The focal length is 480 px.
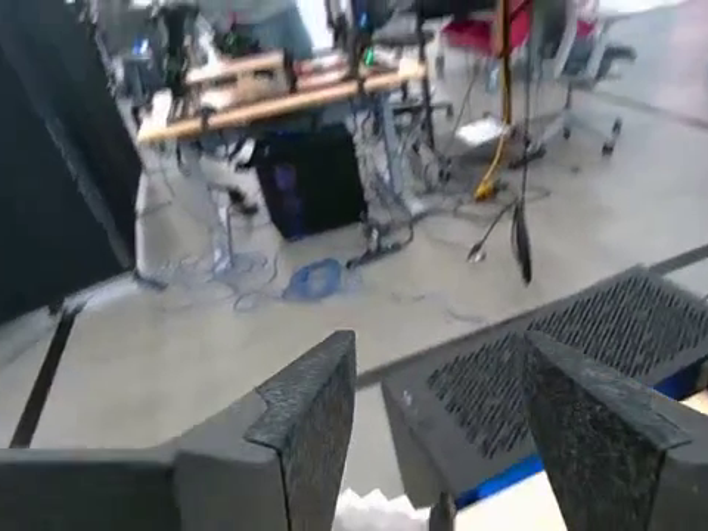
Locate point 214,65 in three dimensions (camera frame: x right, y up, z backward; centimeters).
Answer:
(-62.2, 90.0, -221.4)

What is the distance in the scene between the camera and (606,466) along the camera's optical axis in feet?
0.220

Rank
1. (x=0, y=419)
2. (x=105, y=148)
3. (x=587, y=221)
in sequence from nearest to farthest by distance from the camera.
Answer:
(x=0, y=419), (x=587, y=221), (x=105, y=148)

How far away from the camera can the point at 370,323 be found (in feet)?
6.047

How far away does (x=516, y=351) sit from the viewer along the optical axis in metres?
0.811

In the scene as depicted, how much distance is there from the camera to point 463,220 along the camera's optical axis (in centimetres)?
233.3

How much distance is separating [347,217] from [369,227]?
171mm

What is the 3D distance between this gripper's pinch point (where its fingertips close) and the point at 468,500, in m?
0.600

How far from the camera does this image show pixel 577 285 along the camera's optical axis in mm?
1777

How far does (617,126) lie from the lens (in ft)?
9.324

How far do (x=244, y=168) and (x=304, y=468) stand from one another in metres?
2.476

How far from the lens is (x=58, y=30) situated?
266.7cm

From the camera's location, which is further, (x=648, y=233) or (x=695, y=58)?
(x=695, y=58)

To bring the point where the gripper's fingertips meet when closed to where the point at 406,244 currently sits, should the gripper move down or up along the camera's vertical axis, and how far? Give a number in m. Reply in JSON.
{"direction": "up", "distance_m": 0.122}

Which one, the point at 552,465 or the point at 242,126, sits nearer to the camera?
the point at 552,465

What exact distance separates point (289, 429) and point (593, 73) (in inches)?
112.32

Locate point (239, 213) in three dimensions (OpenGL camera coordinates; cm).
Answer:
(-68.5, 31.7, -297.4)

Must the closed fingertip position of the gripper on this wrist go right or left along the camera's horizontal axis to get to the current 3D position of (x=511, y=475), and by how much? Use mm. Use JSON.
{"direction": "right", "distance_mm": 194}

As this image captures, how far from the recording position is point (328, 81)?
6.909 ft

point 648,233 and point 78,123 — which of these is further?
point 78,123

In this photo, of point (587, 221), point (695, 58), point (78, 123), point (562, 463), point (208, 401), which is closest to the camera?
point (562, 463)

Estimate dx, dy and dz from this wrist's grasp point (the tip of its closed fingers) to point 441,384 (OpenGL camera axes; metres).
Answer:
(0.127, -0.178, -0.679)

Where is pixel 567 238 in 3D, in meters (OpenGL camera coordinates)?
(0.947, 0.122, -2.043)

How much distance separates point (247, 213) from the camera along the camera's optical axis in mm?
2942

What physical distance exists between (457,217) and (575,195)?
2.010ft

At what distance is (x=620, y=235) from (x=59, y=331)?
255.5 cm

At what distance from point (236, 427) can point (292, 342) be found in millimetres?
1826
